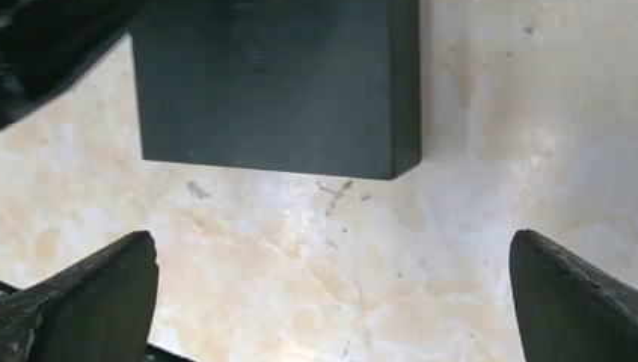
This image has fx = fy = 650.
Input: Compute the depth of the surface at (370, 183) in camera coordinates. Tell me briefly.
Output: That's 8.9 in.
Input: Tell me the distance between the camera and the surface at (55, 6). Tell me briefly.
Output: Around 6.4 in.
Input: How far apart are the surface at (266, 208) and the surface at (370, 183) in real space, point to point? Tell me briefly.
Output: They're about 1.8 in apart.
Input: What depth does the camera see the surface at (100, 341) at? Tell me briefly.
Output: 4.5 in.
Input: What's the range from the camera to the surface at (91, 353)? Tell me briefly.
Output: 4.4 in, roughly.
